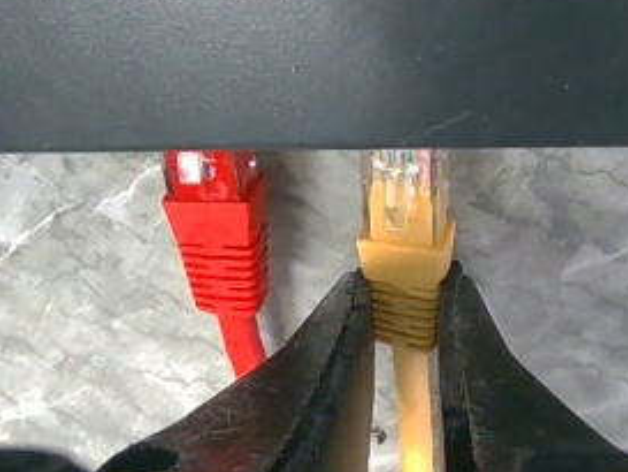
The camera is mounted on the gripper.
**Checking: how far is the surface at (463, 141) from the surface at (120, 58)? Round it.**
approx. 4 cm

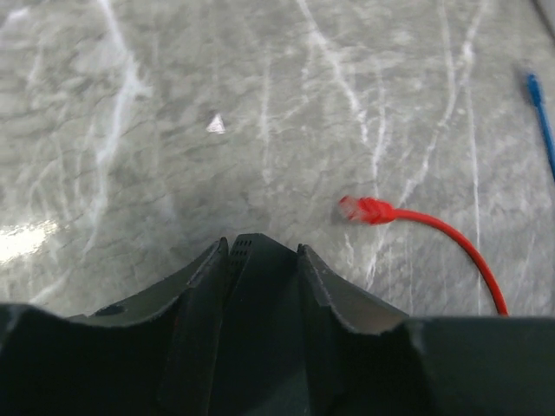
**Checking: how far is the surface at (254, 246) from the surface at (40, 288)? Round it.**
approx. 8 cm

